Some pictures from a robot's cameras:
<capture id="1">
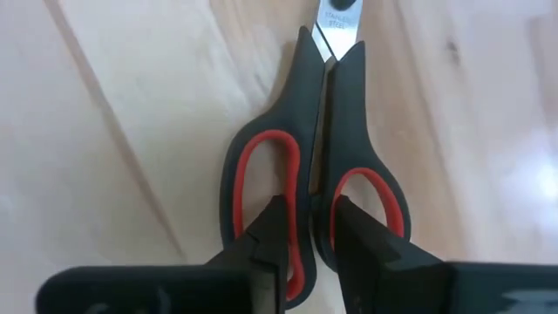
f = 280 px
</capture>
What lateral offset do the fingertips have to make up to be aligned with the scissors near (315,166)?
right: 3 mm
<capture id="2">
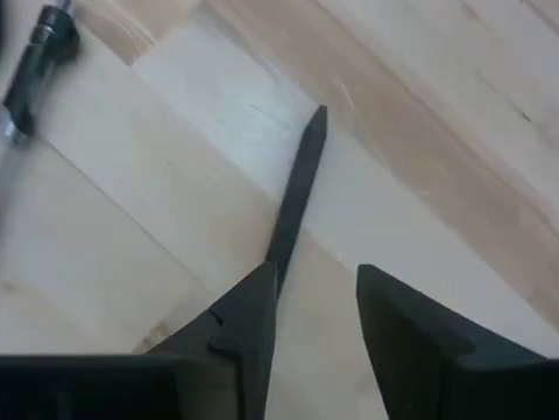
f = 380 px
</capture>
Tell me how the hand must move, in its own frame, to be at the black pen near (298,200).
left: 4 mm; up: 5 mm; forward: 54 mm
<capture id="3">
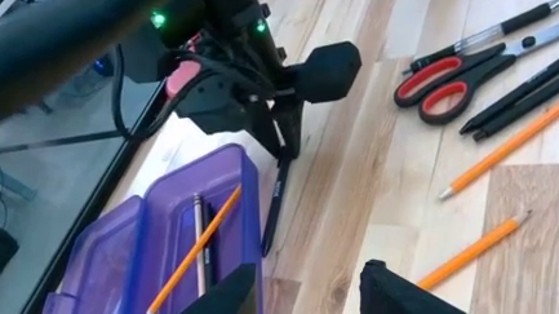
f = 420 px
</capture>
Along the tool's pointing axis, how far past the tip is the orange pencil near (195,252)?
285 mm
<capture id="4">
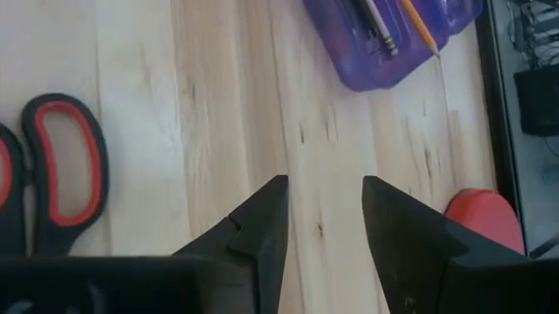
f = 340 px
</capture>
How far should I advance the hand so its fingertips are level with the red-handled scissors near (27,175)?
47 mm
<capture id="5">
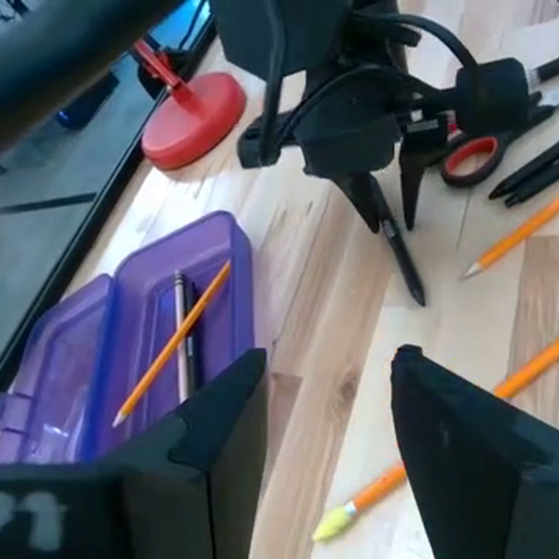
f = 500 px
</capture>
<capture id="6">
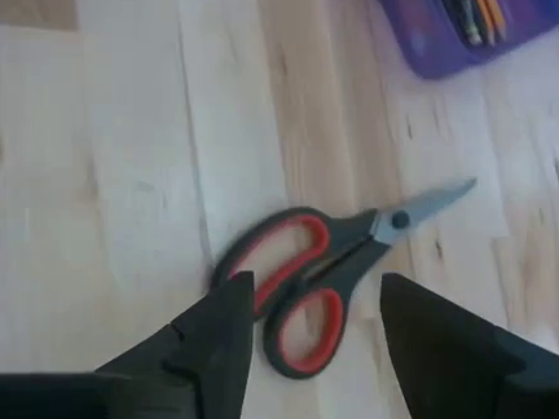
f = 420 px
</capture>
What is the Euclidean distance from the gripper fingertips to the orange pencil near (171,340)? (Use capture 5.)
326 mm
